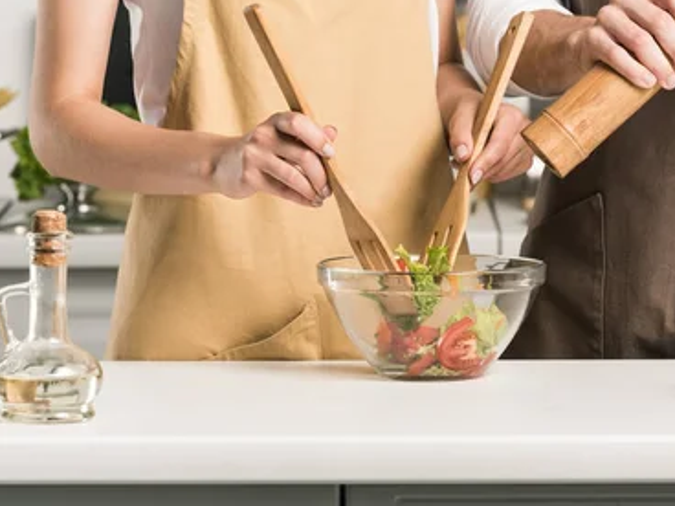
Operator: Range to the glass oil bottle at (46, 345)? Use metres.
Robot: I'd estimate 1.848 metres.
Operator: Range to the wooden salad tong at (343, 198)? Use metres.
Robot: I'd estimate 2.033 metres.
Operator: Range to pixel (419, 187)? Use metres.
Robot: I'd estimate 2.331 metres.
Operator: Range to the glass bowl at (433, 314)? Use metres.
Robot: I'd estimate 1.987 metres.
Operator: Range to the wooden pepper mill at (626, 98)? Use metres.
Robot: I'd estimate 2.067 metres.
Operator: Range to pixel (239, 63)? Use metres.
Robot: I'd estimate 2.272 metres.
